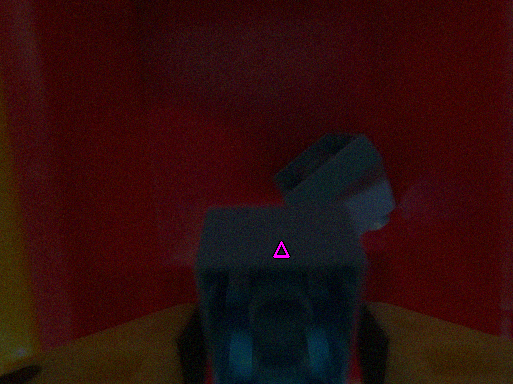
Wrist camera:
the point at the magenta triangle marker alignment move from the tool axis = left 0.1 centimetres and up 2.6 centimetres
